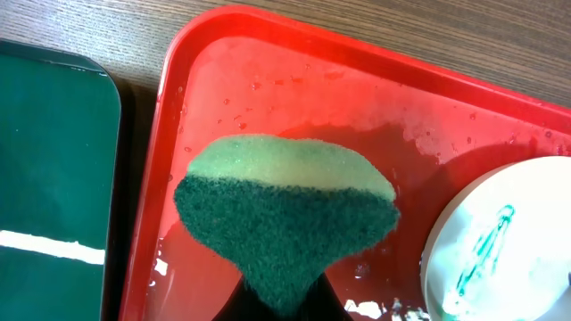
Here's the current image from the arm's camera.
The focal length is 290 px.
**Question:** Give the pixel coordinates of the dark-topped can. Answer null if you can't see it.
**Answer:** null

**Question:** Point to a green tray, then give the depth in m. Answer null if you can't see it.
**Answer:** (53, 160), 0.194 m

**Question:** Guess how far the spot at (327, 123) is from the lens. In m, please. Number only.
**Answer:** 0.212

